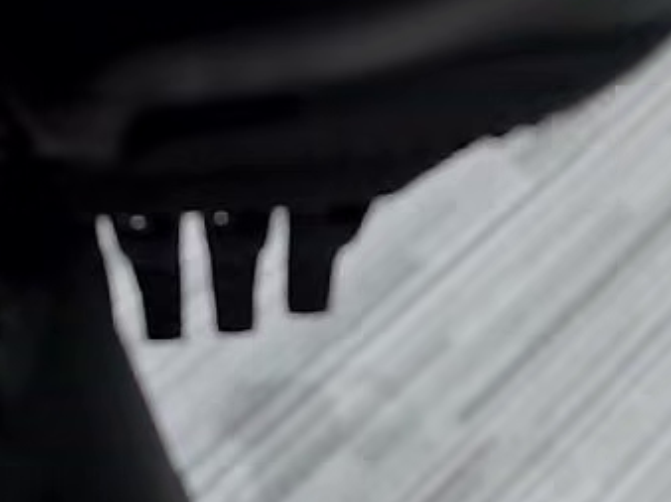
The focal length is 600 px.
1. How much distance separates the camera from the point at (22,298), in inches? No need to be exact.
2 in
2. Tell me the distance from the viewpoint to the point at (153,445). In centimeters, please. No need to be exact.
7 cm
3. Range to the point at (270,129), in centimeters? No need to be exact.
6 cm
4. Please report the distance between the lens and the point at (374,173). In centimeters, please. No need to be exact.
7 cm
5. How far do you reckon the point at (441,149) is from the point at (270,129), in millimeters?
19 mm
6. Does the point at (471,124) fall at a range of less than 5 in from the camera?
yes
